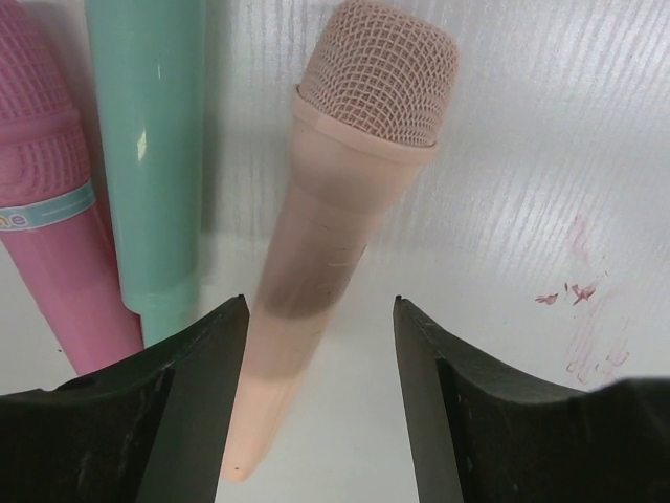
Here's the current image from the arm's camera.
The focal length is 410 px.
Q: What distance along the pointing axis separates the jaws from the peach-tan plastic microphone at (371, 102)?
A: Approx. 2.1 centimetres.
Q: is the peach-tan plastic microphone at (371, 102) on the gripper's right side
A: Yep
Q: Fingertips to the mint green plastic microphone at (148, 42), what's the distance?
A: 9.9 centimetres in a straight line.
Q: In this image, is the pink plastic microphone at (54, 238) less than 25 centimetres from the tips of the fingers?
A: Yep
